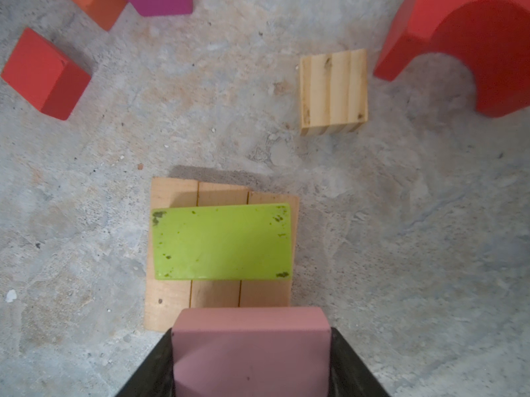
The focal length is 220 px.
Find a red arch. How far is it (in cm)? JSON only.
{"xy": [517, 40], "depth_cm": 8.5}
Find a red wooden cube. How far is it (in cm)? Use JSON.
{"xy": [51, 81], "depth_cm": 11.5}
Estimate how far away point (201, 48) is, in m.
0.121
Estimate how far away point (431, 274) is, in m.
0.113
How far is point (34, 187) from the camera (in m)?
0.137
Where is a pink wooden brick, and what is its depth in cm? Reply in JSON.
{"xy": [258, 352], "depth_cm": 8.4}
